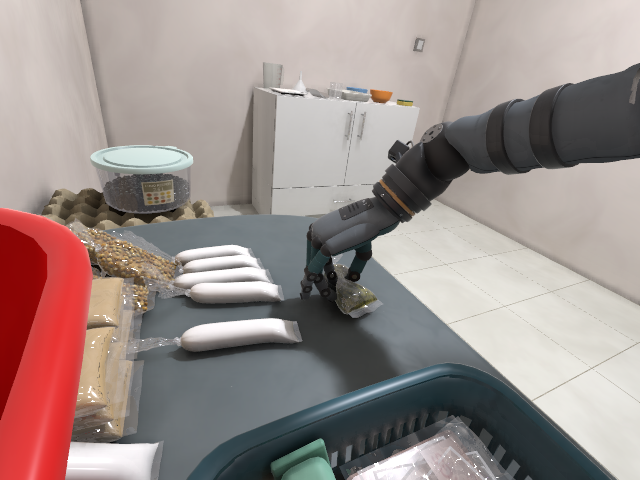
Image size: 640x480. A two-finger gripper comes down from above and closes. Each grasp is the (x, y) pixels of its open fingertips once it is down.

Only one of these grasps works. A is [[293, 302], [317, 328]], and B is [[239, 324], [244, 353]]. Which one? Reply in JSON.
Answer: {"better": "B", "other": "misses"}

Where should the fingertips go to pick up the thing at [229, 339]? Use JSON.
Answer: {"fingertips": [[216, 322], [228, 363]]}

